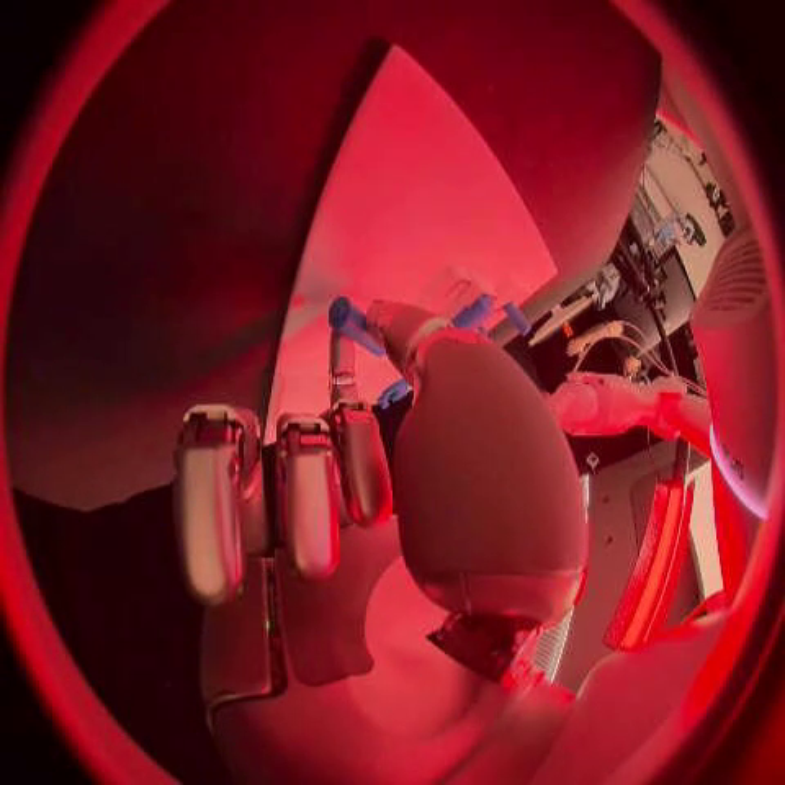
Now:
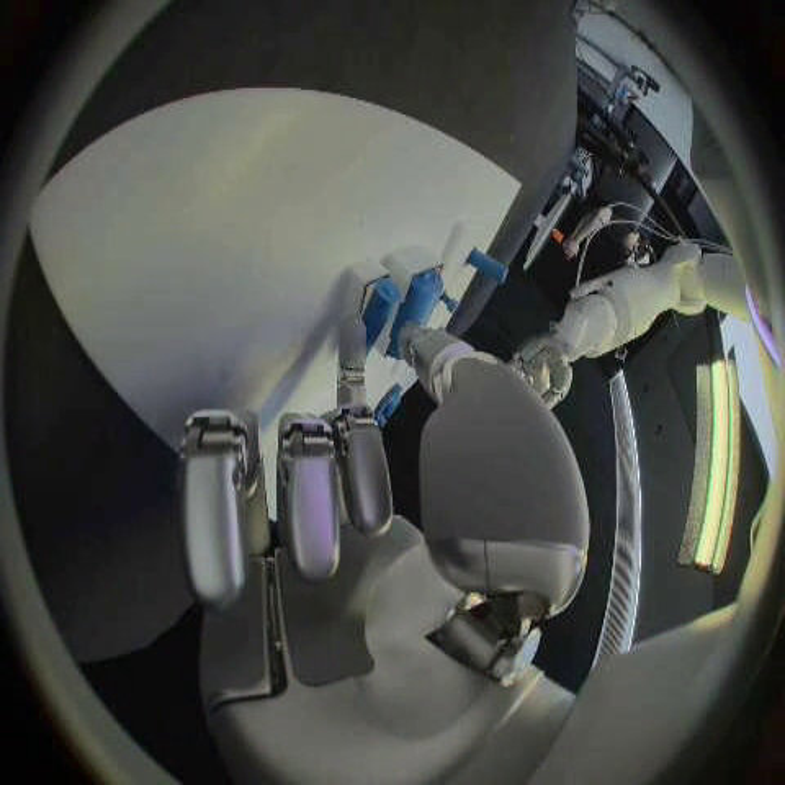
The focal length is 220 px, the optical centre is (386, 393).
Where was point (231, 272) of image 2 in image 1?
[414, 212]
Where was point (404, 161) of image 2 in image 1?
[508, 220]
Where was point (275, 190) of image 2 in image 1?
[458, 192]
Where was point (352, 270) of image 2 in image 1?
[452, 264]
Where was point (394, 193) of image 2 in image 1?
[494, 235]
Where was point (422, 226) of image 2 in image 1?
[493, 264]
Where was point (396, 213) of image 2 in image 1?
[488, 247]
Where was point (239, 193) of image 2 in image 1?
[448, 179]
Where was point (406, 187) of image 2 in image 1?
[500, 235]
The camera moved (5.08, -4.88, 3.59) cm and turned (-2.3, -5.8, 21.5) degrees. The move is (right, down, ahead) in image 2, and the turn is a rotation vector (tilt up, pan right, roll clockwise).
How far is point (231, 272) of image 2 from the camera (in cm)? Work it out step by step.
Match in image 1: (414, 212)
Lens distortion: too large to triangulate
Depth ~ 6.3 cm
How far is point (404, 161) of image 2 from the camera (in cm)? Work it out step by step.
Match in image 1: (508, 220)
Lens distortion: too large to triangulate
Depth ~ 8.5 cm
